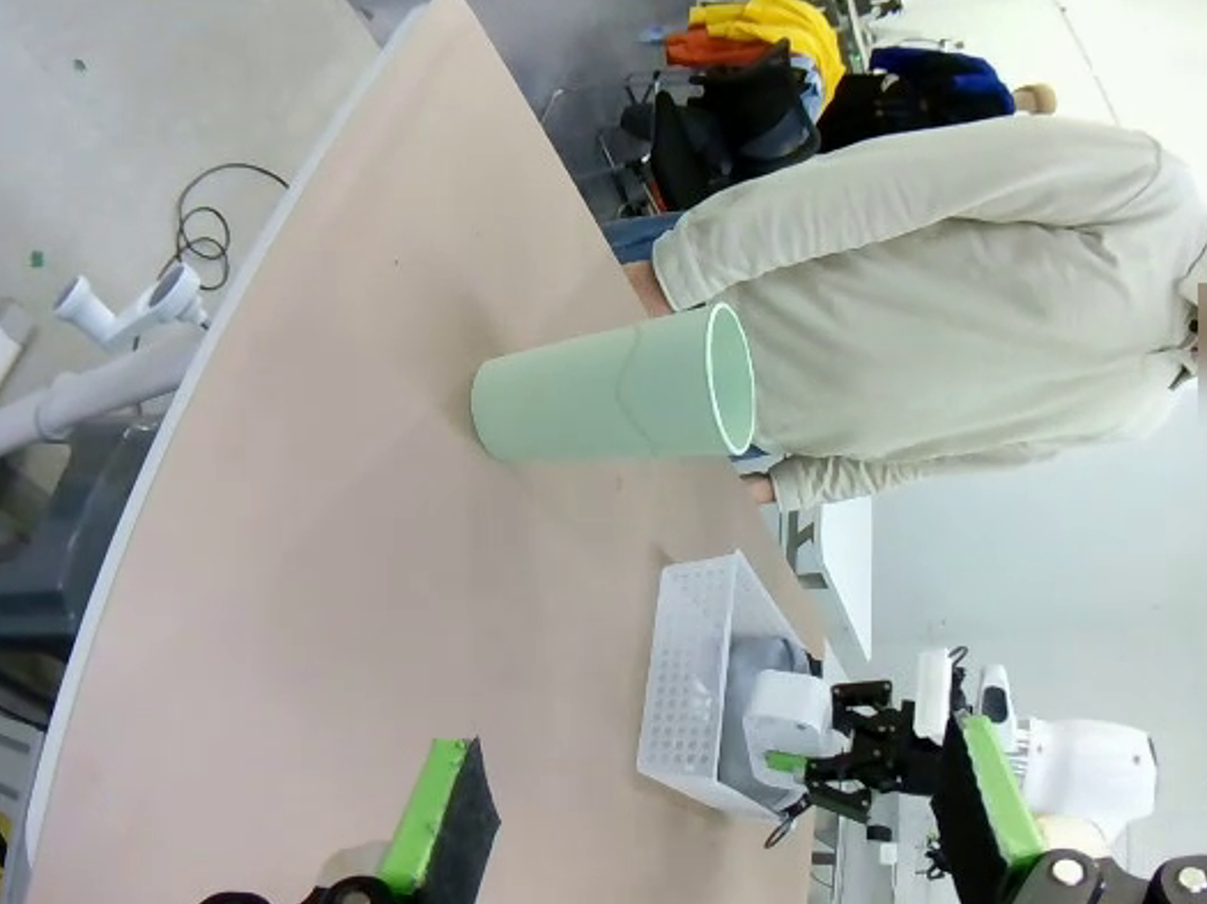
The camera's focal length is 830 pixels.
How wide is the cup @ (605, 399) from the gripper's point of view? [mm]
About 72 mm
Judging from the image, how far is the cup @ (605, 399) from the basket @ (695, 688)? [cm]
About 32.0 cm
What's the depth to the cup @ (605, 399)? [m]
About 0.457 m
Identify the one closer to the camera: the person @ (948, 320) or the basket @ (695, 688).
The basket
